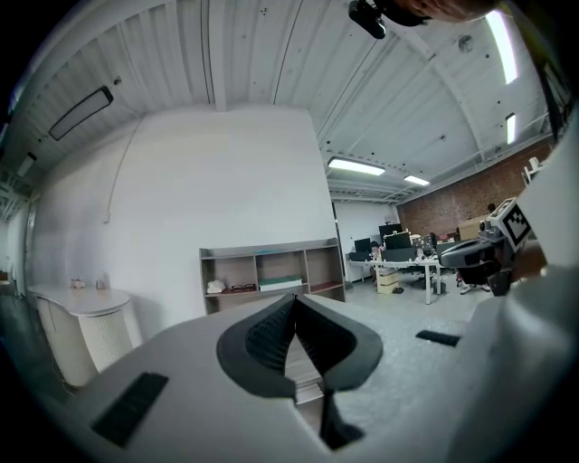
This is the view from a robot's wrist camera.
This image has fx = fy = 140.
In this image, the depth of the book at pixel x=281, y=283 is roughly 2.4 feet.
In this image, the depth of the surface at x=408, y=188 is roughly 12.2 feet.
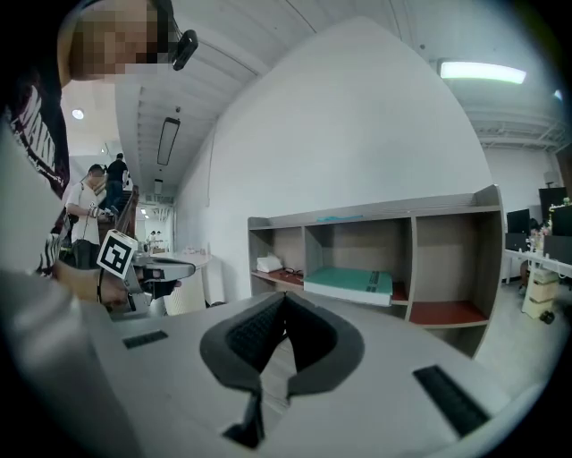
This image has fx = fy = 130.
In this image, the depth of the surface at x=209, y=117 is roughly 4.6 feet.
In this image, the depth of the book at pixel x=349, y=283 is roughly 1.1 feet.
